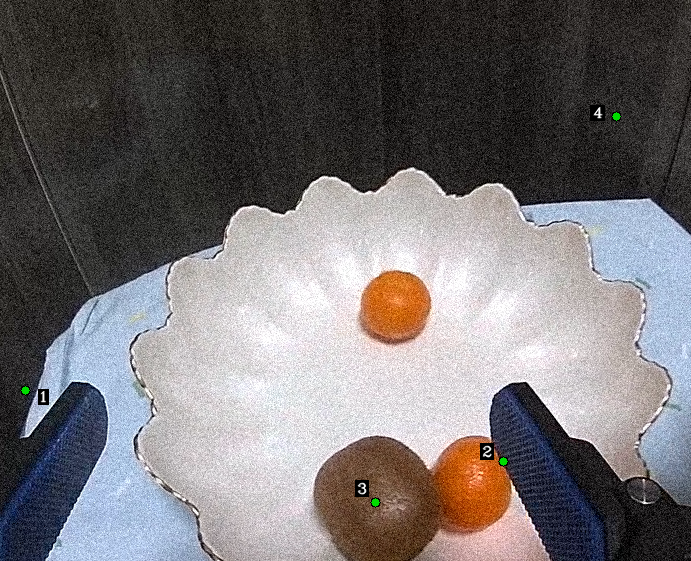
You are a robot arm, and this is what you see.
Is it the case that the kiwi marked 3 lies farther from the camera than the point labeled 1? Nope.
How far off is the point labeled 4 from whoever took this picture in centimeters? 43.7
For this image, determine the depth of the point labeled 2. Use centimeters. 10.6
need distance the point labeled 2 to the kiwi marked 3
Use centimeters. 10.3
